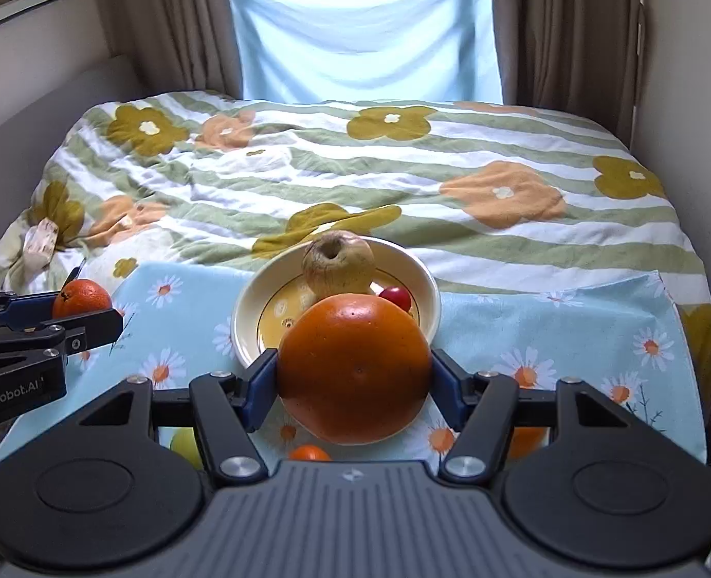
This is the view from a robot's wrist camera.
1. Compared with the spot at [383, 47], is the spot at [196, 201] farther from the camera?
no
2. The spot at [492, 419] further away than the spot at [385, 113]?
no
3. Is the camera closer to the spot at [203, 394] than to the spot at [132, 80]?
yes
4. Next, the distance between the spot at [492, 419] and the spot at [132, 80]. Tell me briefly.
approx 75.2 in
